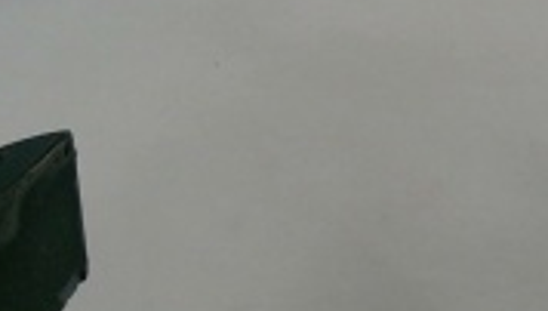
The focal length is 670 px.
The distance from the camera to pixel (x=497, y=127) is 16.6 centimeters.
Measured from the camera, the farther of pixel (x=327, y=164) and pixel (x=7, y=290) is pixel (x=327, y=164).
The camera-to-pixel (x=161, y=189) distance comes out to 16.1 centimeters.
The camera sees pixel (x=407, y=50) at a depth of 18.0 centimeters.
